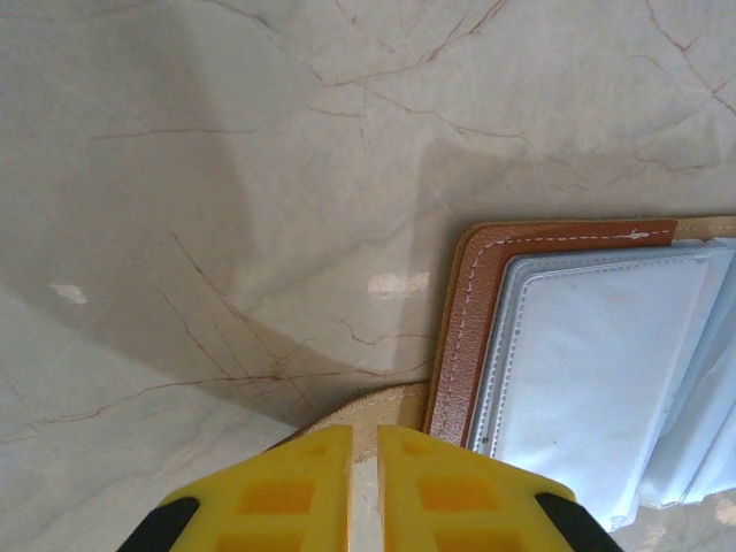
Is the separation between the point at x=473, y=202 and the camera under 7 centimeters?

no

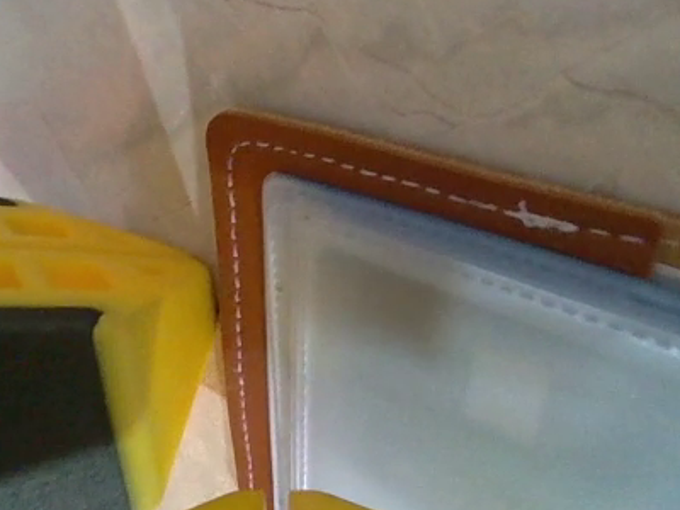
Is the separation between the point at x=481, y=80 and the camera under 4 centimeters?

no

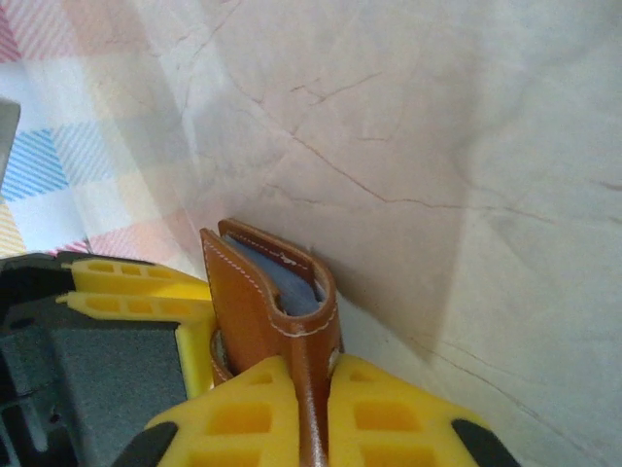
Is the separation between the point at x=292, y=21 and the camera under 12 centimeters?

yes

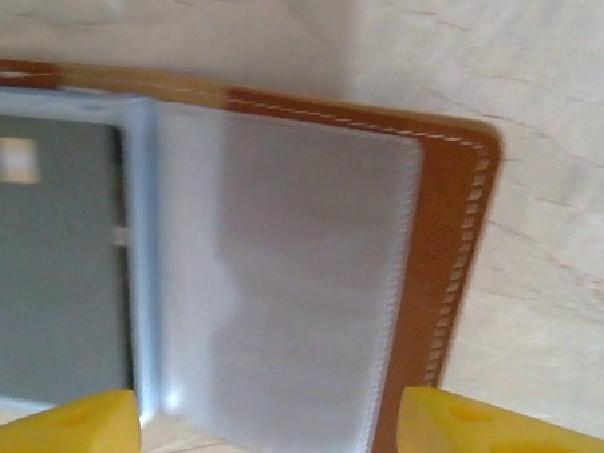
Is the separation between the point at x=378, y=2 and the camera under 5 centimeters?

no

